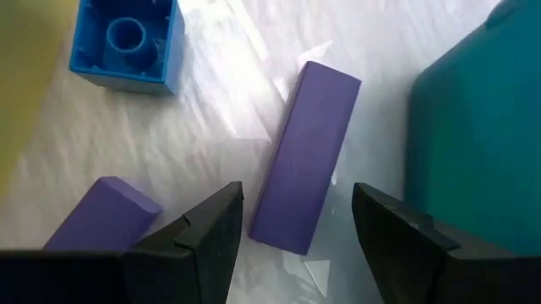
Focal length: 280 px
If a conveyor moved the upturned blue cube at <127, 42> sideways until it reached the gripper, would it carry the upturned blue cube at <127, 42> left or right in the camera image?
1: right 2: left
1
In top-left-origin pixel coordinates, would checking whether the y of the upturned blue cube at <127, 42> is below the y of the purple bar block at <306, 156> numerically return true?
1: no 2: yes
2
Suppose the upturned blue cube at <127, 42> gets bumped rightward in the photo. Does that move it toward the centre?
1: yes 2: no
1
